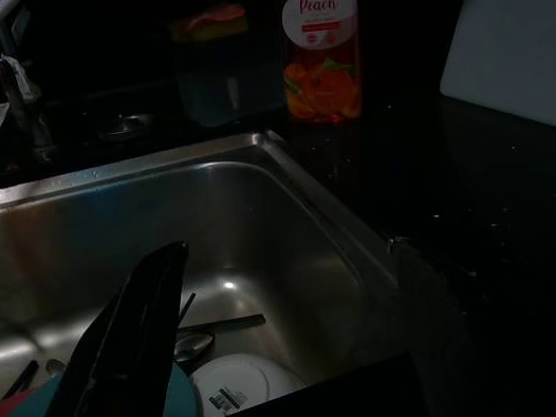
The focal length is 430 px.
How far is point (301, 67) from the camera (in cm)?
47.5
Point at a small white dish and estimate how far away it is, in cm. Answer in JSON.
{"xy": [230, 381], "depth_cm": 41.4}
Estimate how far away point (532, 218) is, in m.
0.281
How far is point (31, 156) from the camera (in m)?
0.555
